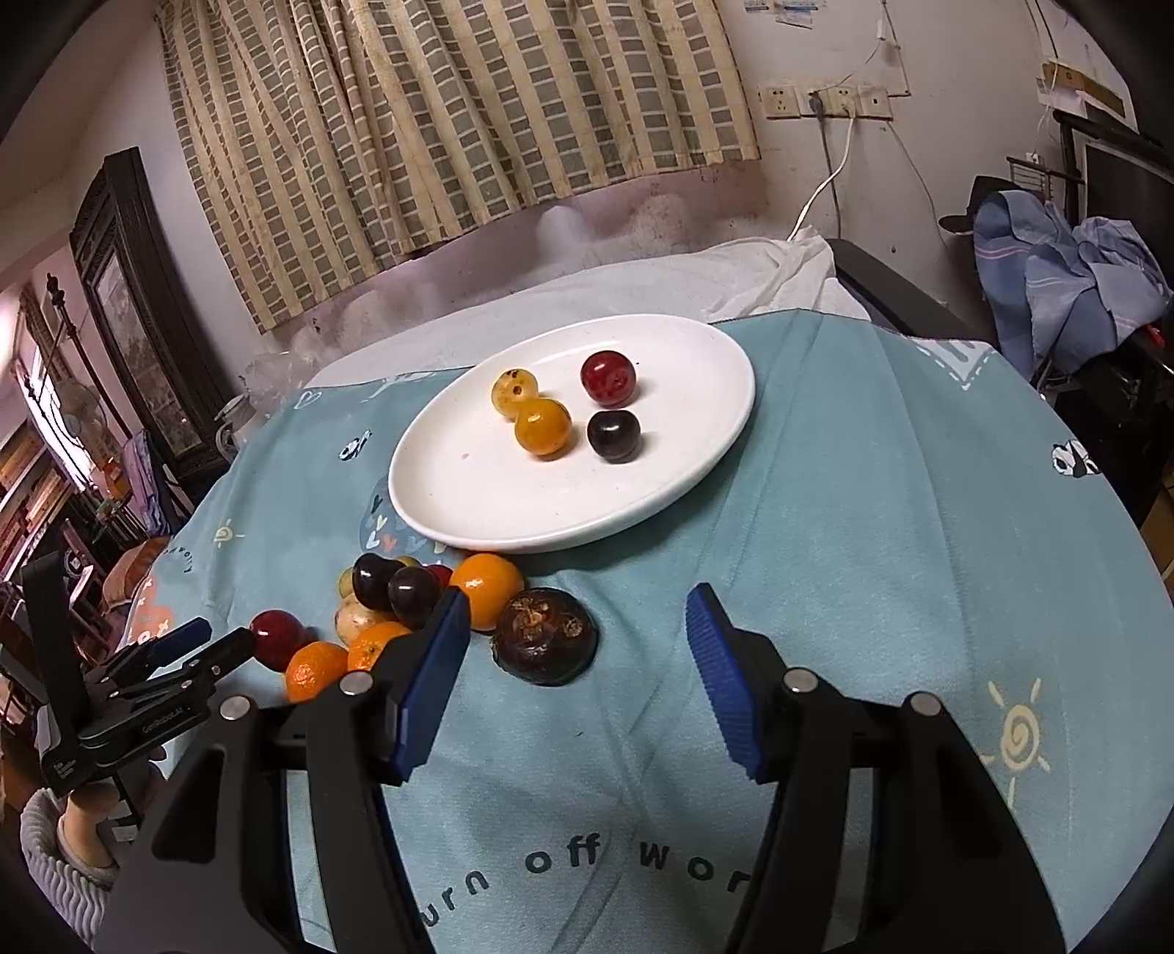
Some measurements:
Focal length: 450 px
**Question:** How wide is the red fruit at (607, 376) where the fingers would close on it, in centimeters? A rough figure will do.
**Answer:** 4 cm.

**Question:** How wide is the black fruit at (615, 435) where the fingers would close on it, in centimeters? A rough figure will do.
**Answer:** 3 cm.

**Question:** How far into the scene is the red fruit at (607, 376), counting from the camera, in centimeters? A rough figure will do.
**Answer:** 31 cm.

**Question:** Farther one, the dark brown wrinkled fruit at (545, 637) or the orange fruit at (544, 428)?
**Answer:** The orange fruit.

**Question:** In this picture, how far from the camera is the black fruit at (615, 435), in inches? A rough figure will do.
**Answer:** 10 in.

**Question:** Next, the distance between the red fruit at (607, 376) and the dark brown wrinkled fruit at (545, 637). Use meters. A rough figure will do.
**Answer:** 0.19 m.

